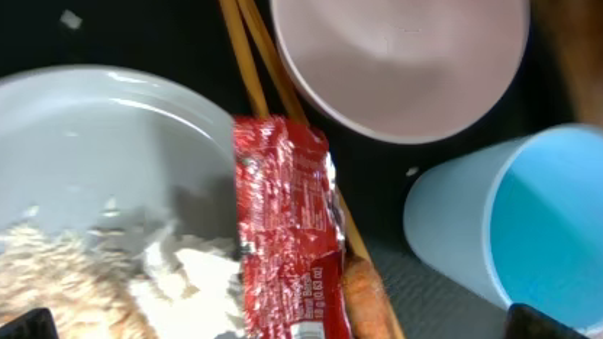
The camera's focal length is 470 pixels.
**When passing the white paper scrap at (187, 299) over to the carrot stick at (379, 338), does the object travel rightward in the photo?**
yes

**If the robot grabbed the carrot stick at (379, 338) when it meant to grab the white paper scrap at (187, 299), did it err to the right or left?**
right

